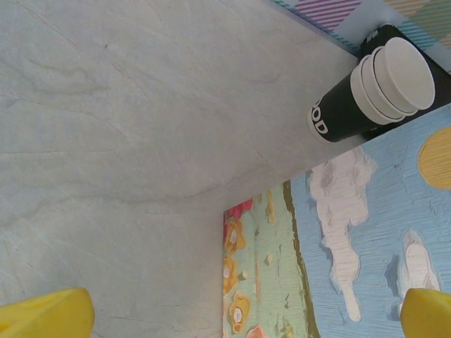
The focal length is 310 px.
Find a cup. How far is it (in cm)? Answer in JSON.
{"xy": [403, 76], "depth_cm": 33.6}
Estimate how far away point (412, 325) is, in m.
0.089
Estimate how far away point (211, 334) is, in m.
0.305
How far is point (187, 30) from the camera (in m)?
0.385
